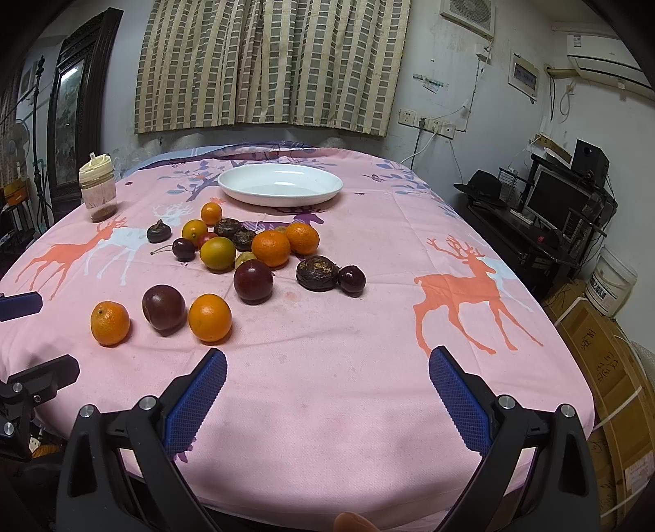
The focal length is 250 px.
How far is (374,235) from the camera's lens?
378 mm

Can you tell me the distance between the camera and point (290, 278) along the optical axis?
0.276 meters

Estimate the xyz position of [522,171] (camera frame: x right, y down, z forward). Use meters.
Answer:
(1.220, -0.681, 1.138)

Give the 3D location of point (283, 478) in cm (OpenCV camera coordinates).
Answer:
(-2.6, 11.1, 10.7)

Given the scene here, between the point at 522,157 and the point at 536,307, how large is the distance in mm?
1484

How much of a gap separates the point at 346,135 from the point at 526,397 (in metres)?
1.340

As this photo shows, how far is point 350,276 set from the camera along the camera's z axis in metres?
0.252

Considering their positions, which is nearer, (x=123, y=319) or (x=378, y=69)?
(x=123, y=319)

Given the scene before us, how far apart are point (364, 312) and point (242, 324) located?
0.378ft

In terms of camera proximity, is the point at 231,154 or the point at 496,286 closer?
the point at 496,286

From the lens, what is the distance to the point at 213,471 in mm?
100

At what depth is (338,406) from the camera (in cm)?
15.4

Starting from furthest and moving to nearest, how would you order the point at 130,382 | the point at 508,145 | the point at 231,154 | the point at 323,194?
the point at 508,145 → the point at 231,154 → the point at 323,194 → the point at 130,382

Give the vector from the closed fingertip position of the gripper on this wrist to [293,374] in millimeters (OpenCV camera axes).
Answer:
(-27, 32, 42)

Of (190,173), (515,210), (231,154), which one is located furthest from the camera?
(515,210)

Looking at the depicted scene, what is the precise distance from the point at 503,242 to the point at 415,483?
1.123 metres

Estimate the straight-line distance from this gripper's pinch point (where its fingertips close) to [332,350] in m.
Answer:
0.069

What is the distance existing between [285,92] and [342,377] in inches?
48.53

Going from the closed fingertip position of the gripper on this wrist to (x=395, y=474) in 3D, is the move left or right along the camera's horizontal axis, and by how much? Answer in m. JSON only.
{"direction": "right", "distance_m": 0.039}

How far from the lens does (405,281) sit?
0.290 meters

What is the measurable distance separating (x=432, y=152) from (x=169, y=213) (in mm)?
1347

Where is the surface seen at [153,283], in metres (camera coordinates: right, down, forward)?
(-0.197, 0.005, 0.233)

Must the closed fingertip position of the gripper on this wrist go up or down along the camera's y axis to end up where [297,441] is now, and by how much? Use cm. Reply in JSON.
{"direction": "down", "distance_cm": 6.1}

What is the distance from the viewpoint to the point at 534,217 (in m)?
1.112

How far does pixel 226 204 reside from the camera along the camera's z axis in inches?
16.39

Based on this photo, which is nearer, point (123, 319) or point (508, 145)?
point (123, 319)

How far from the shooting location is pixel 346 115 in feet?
3.229
